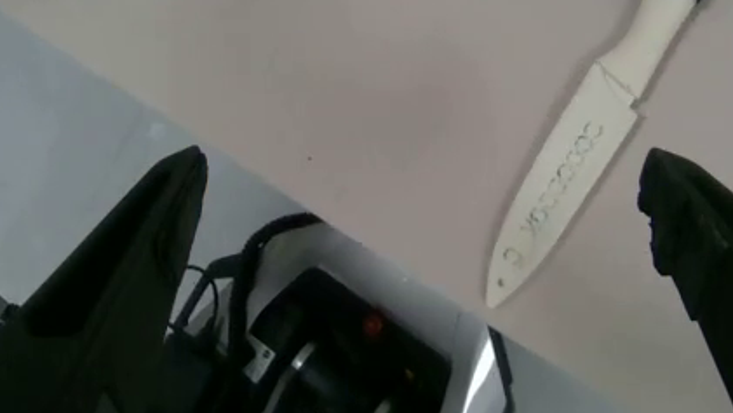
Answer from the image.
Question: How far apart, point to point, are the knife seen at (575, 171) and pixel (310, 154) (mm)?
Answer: 125

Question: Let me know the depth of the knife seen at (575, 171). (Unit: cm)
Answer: 24.3

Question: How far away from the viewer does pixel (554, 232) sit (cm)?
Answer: 24.5

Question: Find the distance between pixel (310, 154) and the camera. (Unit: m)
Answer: 0.284

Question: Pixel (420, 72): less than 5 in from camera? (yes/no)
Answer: no

